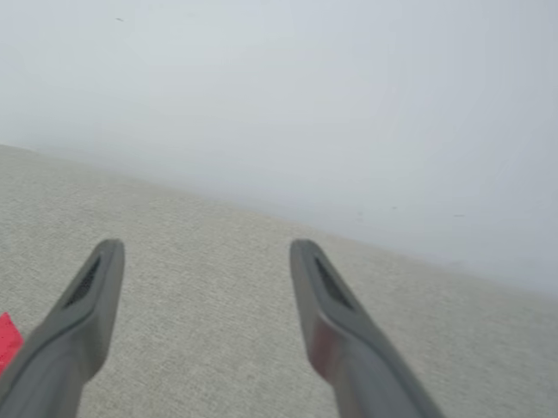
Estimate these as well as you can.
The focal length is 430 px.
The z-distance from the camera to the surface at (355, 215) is 60 centimeters.
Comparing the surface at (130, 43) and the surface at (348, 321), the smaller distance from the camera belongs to the surface at (348, 321).
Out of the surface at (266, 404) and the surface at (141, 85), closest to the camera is the surface at (266, 404).
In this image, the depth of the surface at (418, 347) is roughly 32 centimeters.
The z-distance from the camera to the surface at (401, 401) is 7 centimeters.
